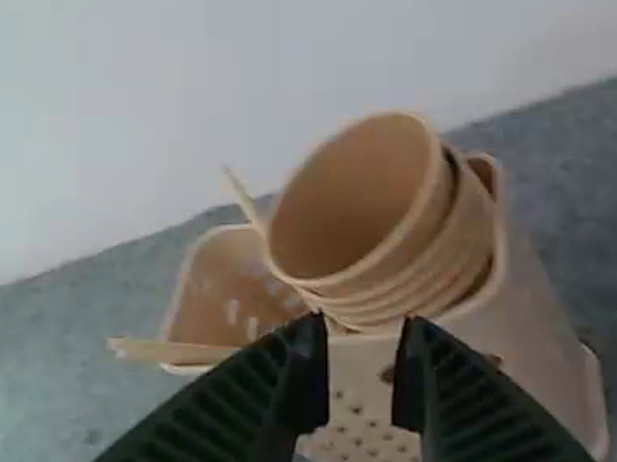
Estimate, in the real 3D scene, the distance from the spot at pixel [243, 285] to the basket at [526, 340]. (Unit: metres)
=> 0.140 m
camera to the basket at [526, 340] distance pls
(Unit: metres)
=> 0.265 m
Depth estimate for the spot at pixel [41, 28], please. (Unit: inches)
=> 20.7 in
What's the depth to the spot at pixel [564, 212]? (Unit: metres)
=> 0.438 m
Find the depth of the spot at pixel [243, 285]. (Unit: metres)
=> 0.351 m
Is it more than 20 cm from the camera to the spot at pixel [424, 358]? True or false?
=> false
